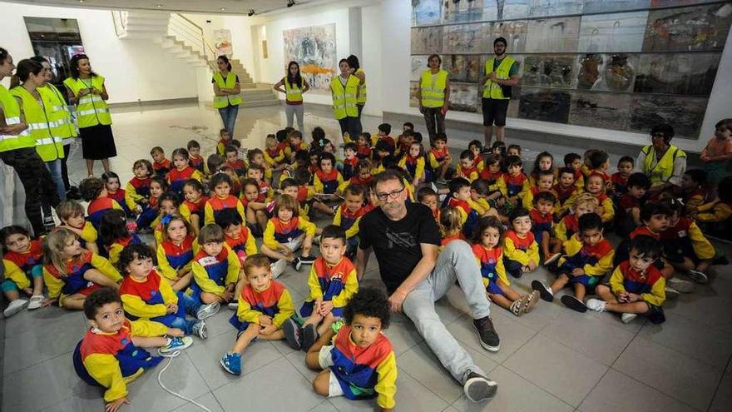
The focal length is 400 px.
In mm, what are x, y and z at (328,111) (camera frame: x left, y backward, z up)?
(1247, -13102, 3124)

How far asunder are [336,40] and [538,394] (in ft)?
38.3

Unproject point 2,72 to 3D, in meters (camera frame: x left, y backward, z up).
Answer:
(3.14, -3.43, 1.15)

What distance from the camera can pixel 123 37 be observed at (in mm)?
14211

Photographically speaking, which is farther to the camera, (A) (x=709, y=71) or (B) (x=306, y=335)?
(A) (x=709, y=71)

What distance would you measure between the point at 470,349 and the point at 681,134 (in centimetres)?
549

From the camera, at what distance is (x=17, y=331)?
274 centimetres

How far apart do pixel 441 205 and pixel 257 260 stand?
9.10ft

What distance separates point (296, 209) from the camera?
12.3 ft

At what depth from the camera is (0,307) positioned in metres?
2.91

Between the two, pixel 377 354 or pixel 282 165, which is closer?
pixel 377 354

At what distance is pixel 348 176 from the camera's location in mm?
5488

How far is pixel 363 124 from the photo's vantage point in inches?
419

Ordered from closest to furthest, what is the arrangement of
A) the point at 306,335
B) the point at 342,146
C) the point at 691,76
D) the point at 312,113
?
the point at 306,335 < the point at 691,76 < the point at 342,146 < the point at 312,113

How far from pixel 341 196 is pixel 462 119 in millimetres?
4933

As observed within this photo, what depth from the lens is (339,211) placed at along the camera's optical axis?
3.77m

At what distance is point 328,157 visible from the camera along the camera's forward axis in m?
4.89

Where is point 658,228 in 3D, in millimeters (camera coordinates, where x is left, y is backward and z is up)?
(-2216, -3014, -170)

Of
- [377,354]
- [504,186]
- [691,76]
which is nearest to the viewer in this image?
[377,354]

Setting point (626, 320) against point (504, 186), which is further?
point (504, 186)

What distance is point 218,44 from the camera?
16.5 meters

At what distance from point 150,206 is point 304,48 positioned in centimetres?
1062

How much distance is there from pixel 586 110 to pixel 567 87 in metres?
0.52
